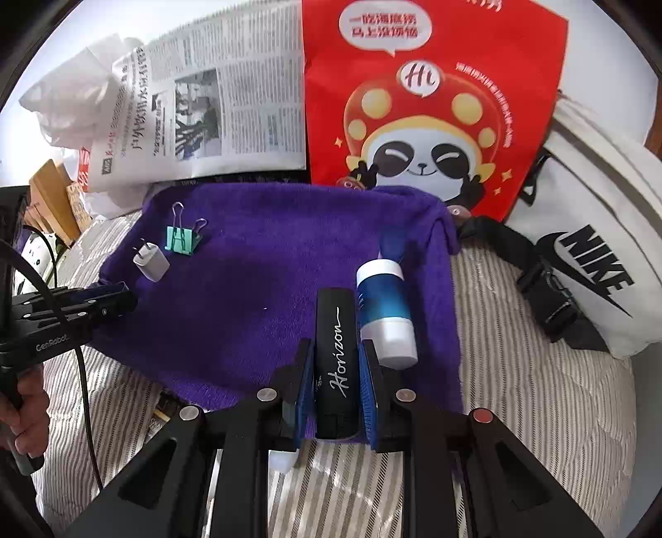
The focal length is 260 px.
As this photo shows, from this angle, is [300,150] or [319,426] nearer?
[319,426]

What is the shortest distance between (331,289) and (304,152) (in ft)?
0.569

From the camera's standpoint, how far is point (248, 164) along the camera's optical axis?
244 millimetres

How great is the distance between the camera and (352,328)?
123 millimetres

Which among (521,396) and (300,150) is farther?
(300,150)

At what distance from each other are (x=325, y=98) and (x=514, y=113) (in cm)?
17.3

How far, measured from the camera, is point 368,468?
0.132 meters

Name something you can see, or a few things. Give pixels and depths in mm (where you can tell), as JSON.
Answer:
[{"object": "red panda bag", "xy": [430, 104], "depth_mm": 167}, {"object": "white Nike bag", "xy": [592, 257]}, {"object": "black tube marked Horizon", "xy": [336, 356], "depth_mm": 112}, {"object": "plug", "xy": [151, 262], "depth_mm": 201}, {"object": "blue-and-white bottle", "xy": [387, 311], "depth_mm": 160}]

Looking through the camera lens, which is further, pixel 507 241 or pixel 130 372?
pixel 507 241

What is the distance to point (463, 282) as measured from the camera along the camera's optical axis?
0.220 metres

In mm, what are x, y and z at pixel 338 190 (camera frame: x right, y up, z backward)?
(2, 89, -239)

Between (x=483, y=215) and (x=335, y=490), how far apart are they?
284mm

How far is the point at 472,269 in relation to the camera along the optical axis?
0.230 m

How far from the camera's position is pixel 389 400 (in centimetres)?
7.4

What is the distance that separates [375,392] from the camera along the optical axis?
0.078 m

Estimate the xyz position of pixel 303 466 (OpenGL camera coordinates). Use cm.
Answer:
(-2.2, -12.2, -13.4)

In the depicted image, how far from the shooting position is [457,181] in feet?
0.717

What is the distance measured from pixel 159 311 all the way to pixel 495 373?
29.9cm
